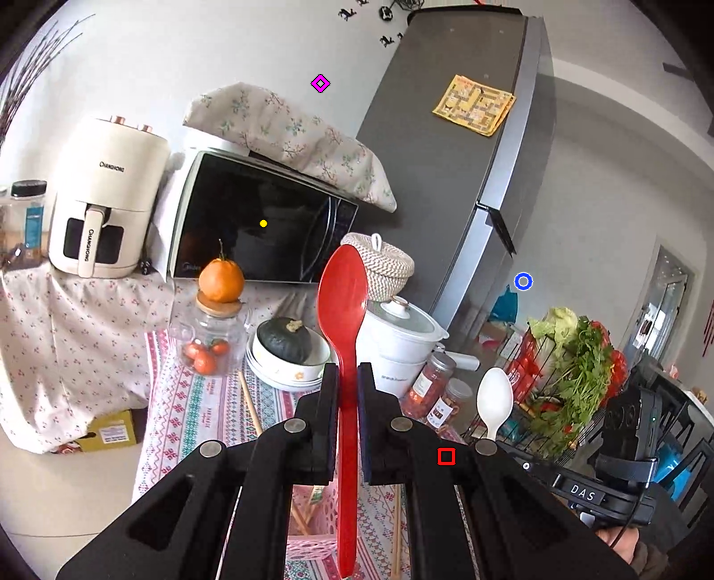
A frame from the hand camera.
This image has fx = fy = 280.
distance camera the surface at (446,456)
6.1cm
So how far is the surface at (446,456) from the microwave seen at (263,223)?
57.6cm
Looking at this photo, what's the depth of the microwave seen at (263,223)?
55.6cm
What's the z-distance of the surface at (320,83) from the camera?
75.0cm
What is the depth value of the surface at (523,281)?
257.4cm
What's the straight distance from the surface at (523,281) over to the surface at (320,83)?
278.0cm
